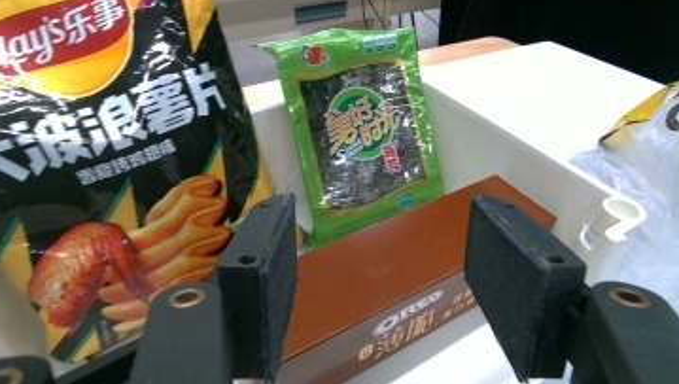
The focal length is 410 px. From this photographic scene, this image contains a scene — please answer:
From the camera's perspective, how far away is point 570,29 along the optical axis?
1339mm

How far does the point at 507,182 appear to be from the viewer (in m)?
0.254

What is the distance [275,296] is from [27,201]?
0.140m

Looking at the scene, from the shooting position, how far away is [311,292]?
0.188m

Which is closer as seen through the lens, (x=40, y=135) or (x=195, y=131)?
(x=40, y=135)

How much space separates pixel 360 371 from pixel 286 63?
0.183m

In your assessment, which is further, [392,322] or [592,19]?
[592,19]

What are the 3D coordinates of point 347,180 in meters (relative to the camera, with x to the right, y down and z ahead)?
(0.005, -0.007, 0.275)

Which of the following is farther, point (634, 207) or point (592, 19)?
point (592, 19)

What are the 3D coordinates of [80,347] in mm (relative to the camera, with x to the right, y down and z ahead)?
(-125, 75, 194)

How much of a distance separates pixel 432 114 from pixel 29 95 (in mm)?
244

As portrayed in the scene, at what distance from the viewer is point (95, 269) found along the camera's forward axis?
183 mm

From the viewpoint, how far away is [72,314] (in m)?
0.186

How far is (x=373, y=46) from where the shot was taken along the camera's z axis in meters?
0.281

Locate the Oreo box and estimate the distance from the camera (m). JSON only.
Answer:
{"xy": [384, 246], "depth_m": 0.210}

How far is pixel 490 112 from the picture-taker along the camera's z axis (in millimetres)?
440

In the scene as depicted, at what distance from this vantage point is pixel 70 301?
7.22 inches

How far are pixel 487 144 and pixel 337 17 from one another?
1435mm
